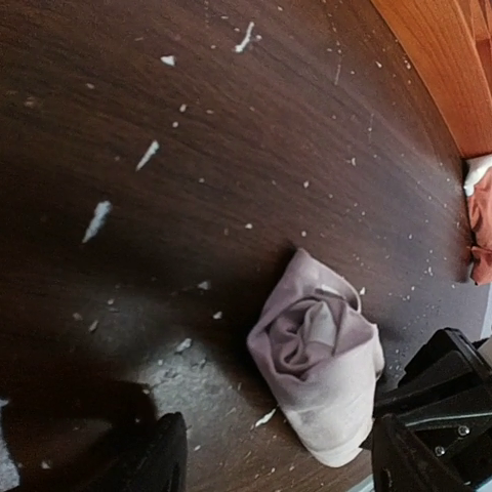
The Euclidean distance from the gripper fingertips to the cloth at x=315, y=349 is 3 centimeters.
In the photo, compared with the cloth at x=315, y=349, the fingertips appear lower.
